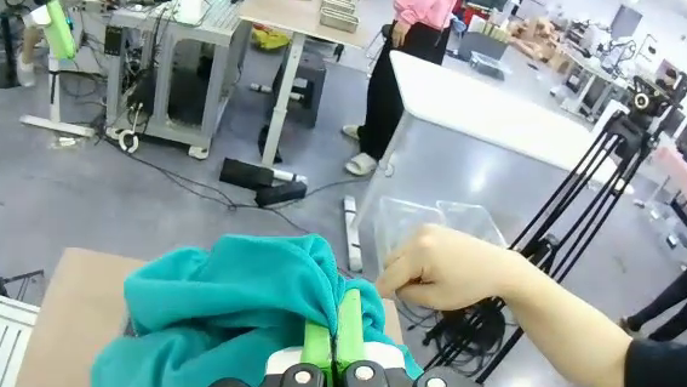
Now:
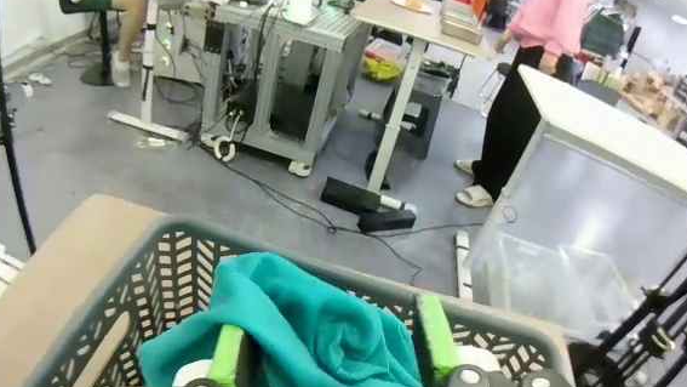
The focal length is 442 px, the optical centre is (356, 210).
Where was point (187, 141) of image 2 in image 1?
[94, 136]
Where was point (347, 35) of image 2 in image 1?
[233, 30]
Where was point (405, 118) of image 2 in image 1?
[293, 92]
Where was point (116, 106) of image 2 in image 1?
[25, 107]
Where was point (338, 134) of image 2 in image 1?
[232, 112]
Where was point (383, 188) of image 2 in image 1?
[276, 162]
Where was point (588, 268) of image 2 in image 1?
[464, 219]
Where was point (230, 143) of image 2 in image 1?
[134, 136]
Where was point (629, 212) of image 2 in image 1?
[501, 170]
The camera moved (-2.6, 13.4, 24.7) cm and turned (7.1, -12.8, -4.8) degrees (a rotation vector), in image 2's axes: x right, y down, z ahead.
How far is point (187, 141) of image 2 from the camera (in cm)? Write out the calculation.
Match in image 1: (94, 136)
Lens distortion: too large to triangulate
Depth: about 212.8 cm
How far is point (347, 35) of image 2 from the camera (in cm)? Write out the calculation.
Match in image 1: (233, 30)
Lens distortion: too large to triangulate
Depth: about 181.3 cm
